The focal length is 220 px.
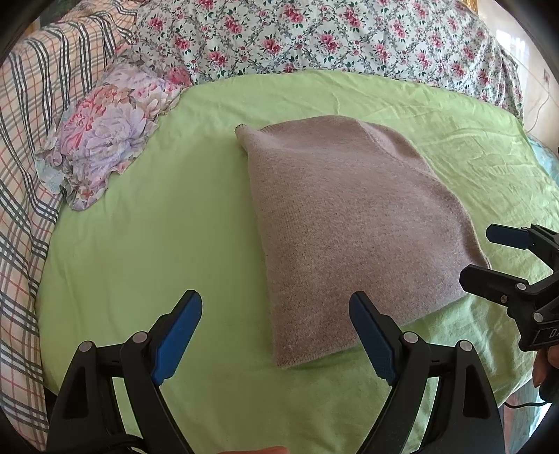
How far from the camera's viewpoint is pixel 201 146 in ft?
1.139

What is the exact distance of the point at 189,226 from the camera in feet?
0.801

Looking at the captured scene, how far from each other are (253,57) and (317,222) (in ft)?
1.641

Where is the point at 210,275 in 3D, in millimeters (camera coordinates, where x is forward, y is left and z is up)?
(204, 64, -40)

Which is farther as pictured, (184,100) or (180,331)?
(184,100)

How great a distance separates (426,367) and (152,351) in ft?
0.325

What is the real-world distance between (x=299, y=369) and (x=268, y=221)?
0.400ft

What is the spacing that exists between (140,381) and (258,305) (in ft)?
0.456

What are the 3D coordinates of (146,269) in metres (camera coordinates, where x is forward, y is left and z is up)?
(0.214, 0.148, -0.040)

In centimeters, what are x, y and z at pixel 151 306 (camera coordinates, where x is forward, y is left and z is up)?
(18.7, 12.8, -7.5)

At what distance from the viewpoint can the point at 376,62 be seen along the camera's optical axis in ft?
1.266

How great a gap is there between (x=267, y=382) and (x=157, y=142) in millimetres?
465

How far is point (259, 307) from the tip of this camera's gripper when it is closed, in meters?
0.059

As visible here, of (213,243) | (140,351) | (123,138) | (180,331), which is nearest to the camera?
(140,351)

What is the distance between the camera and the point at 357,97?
38.3 cm

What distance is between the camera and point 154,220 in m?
0.258

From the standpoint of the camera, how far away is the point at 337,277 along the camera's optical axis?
14.5 cm

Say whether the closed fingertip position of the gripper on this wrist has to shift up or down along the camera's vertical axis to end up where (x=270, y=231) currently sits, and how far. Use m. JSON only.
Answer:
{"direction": "up", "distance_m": 0.037}

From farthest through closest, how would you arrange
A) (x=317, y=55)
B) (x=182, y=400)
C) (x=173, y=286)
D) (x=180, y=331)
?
(x=317, y=55), (x=173, y=286), (x=182, y=400), (x=180, y=331)

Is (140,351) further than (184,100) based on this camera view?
No

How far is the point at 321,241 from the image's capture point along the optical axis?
15.3cm

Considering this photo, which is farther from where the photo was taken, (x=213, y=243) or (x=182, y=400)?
(x=213, y=243)

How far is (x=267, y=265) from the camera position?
16.4 centimetres

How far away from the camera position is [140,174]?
328mm

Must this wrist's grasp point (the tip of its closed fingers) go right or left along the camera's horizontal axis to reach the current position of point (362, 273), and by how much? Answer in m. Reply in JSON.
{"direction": "right", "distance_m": 0.064}

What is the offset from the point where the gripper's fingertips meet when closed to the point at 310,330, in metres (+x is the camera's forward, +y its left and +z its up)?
(0.004, -0.024, -0.031)

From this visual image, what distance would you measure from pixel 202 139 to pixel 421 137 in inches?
17.21
